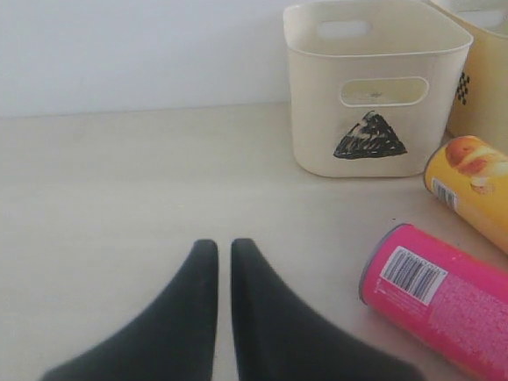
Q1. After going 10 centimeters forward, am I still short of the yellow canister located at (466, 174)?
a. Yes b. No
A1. a

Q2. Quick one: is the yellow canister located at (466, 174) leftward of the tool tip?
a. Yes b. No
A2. b

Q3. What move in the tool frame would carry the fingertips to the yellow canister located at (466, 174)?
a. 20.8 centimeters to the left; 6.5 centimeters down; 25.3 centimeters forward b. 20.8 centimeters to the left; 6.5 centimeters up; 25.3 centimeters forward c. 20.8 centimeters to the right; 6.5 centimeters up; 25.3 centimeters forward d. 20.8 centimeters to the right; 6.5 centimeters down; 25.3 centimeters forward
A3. d

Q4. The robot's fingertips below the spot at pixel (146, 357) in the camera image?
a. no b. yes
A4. a

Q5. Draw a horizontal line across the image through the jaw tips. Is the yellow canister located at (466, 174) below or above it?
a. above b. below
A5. a

